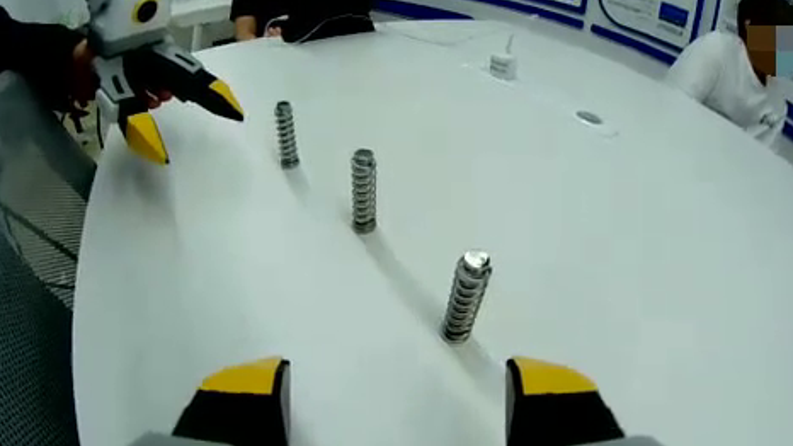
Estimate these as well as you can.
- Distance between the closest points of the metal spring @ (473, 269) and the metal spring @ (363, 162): 0.09 meters
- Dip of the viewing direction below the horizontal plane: 41 degrees
